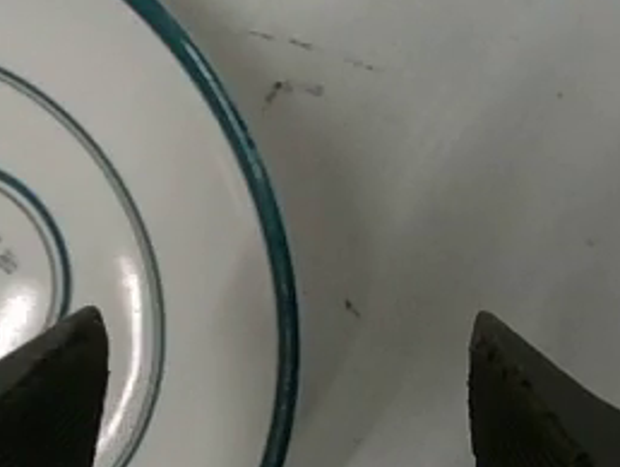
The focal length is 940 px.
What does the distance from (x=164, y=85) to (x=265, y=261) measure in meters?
0.05

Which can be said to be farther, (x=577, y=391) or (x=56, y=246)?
(x=56, y=246)

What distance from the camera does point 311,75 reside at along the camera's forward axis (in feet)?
0.73

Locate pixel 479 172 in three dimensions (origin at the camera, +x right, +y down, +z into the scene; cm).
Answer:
(4.1, -1.5, 22.5)

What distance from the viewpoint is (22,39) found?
22.3cm

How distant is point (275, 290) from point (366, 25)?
66 millimetres

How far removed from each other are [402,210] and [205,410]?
7.0 centimetres

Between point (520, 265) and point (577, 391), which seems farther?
point (520, 265)

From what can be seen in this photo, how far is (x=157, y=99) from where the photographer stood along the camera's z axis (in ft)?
0.73

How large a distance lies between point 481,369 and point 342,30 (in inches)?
4.23

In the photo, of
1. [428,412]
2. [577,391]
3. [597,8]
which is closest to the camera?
[577,391]

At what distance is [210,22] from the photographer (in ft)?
0.72

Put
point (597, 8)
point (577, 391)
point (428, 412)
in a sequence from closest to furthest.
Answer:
point (577, 391) → point (597, 8) → point (428, 412)

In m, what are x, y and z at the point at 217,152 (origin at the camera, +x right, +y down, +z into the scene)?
(-0.022, -0.019, 0.225)

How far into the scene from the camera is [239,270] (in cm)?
23.1

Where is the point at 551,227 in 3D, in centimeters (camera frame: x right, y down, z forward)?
(5.8, -0.1, 22.7)

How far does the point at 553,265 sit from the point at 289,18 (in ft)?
0.28

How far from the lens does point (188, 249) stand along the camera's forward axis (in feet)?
0.76

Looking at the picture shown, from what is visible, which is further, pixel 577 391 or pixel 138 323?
pixel 138 323

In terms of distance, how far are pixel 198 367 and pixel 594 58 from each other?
0.398ft

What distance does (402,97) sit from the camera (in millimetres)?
222

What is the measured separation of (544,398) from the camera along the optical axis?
10.7cm

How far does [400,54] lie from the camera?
8.69 inches
